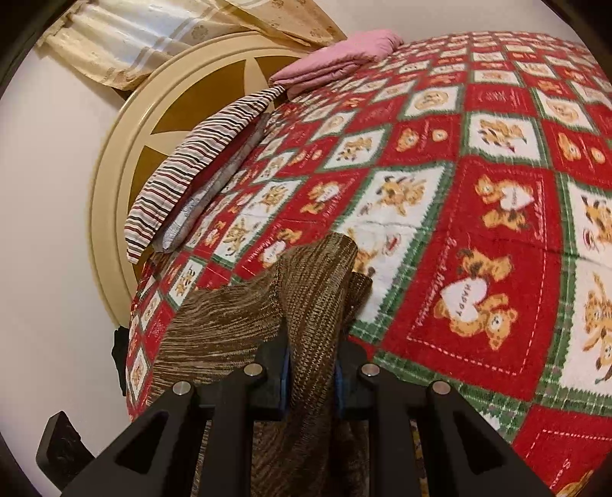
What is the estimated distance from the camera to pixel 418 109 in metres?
0.24

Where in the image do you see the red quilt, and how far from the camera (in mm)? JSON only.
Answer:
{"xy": [478, 153], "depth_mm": 147}

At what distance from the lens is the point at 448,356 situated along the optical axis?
0.10 m

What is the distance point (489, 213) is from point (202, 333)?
0.22 m

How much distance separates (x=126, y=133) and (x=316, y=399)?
101.9 centimetres

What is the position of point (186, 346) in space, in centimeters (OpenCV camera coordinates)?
(-9.9, 6.7, 16.2)

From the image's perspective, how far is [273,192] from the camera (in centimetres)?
33.2

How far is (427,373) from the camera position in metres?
0.10

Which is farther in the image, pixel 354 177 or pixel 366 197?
pixel 354 177

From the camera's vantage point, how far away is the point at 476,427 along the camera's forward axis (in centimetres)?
4.2

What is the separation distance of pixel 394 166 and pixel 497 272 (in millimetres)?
150

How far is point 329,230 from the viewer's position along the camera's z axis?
0.21 metres

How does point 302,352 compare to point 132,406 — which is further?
point 132,406

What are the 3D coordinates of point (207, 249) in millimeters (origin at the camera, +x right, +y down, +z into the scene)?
(-164, -23, 357)

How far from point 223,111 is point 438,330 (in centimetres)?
69.3

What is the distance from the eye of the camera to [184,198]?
0.47 metres

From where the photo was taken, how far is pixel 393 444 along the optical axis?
0.143ft

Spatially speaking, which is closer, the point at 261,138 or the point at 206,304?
the point at 206,304
